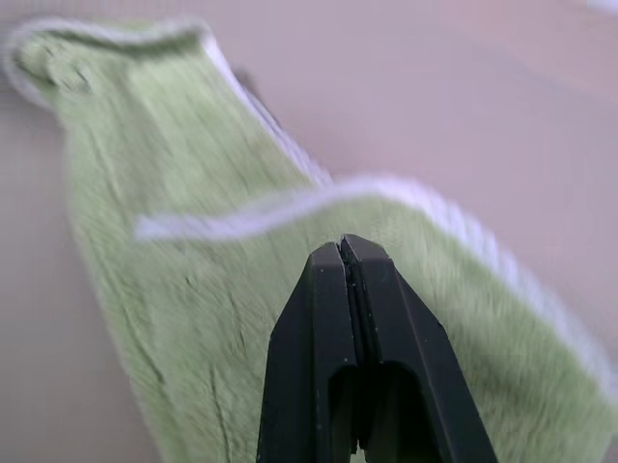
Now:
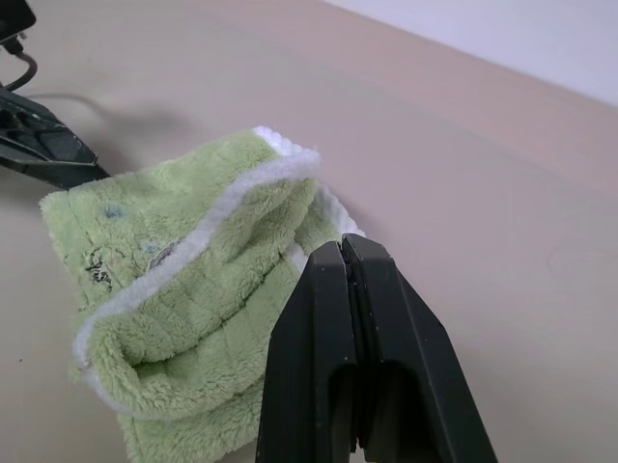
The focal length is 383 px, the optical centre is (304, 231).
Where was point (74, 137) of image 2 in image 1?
moved
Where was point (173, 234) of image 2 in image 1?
moved
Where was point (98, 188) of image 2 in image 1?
moved
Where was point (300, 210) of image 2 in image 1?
moved
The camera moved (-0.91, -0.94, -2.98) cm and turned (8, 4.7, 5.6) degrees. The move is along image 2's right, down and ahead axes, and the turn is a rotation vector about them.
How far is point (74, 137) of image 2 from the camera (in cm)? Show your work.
In image 1: it moved, so can't triangulate
Depth by eye ~ 20.6 cm
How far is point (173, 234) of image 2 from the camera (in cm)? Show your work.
In image 1: it moved, so can't triangulate
Depth by eye ~ 17.6 cm
